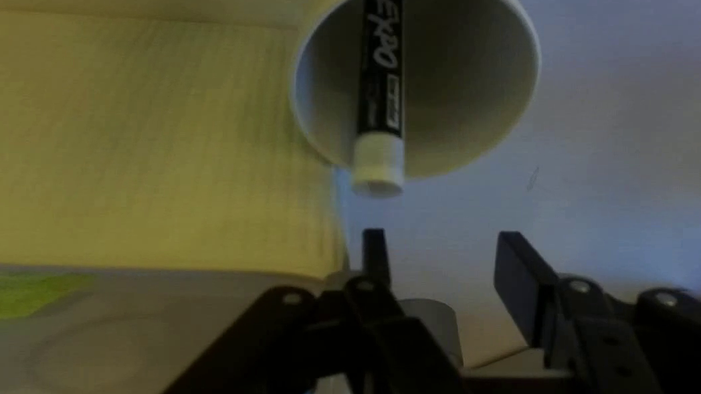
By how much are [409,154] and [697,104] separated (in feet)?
0.72

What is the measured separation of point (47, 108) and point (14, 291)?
21.6 cm

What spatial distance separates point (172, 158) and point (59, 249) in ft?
0.16

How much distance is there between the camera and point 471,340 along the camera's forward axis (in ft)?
1.77

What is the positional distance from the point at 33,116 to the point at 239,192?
0.290 feet

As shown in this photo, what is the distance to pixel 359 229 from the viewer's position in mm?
391

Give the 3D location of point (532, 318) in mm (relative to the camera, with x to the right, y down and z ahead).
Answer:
(51, 34, 137)

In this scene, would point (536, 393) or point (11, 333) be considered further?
point (11, 333)

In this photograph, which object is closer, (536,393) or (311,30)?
(536,393)

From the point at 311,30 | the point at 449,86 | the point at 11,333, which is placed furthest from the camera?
the point at 11,333

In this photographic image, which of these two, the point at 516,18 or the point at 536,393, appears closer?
the point at 536,393

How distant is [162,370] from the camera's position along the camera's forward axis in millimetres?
418

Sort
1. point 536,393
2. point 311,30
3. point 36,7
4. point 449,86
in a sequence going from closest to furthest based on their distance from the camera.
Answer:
point 536,393
point 311,30
point 449,86
point 36,7

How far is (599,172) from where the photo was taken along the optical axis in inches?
13.55

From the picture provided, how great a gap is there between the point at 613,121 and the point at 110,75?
28.8cm

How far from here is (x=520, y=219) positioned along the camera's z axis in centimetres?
38.1

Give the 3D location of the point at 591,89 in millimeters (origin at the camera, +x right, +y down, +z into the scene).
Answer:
(145, -64, 293)

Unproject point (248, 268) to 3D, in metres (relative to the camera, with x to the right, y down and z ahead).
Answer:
(-0.030, 0.021, 0.147)

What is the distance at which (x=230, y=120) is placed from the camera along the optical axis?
197 millimetres

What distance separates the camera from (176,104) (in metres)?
0.20

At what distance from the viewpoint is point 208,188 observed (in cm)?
16.8

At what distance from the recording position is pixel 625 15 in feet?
0.85

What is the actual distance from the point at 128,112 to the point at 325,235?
96 mm
